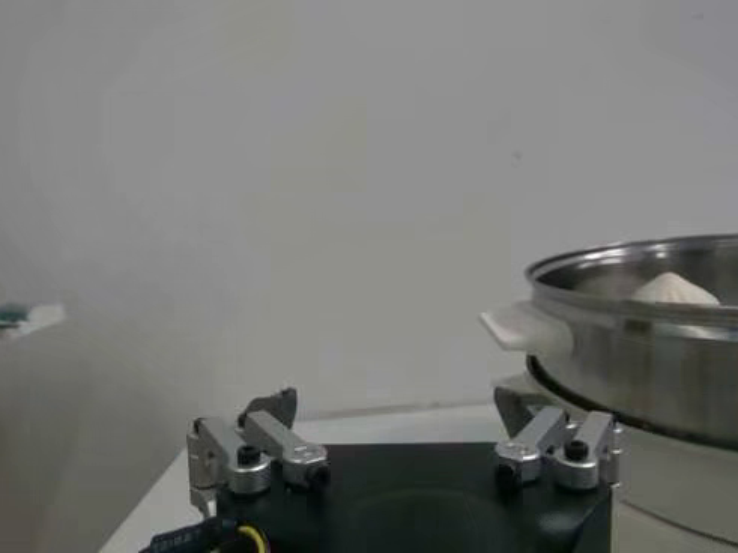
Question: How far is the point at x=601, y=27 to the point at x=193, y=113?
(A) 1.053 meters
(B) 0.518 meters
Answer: (B) 0.518 meters

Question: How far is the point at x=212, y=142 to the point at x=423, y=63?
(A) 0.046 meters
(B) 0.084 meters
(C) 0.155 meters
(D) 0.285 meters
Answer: (D) 0.285 meters

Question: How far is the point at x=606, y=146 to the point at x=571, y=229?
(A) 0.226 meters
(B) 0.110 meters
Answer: (B) 0.110 meters

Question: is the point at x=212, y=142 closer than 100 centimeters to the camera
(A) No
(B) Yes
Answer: (B) Yes

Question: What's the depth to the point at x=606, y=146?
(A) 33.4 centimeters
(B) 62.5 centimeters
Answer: (B) 62.5 centimeters

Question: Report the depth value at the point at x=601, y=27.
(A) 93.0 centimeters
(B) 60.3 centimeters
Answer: (B) 60.3 centimeters

